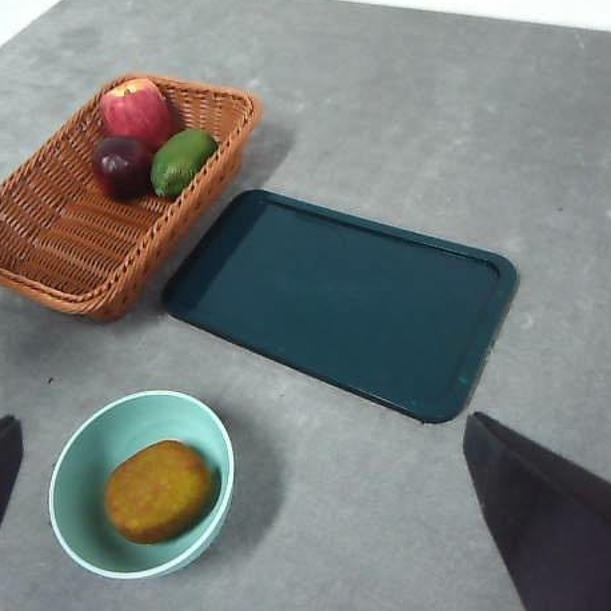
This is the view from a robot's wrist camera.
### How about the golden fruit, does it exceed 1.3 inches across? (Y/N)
Y

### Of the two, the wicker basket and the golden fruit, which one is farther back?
The wicker basket, by depth.

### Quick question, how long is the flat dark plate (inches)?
Looks like 10.6 inches.

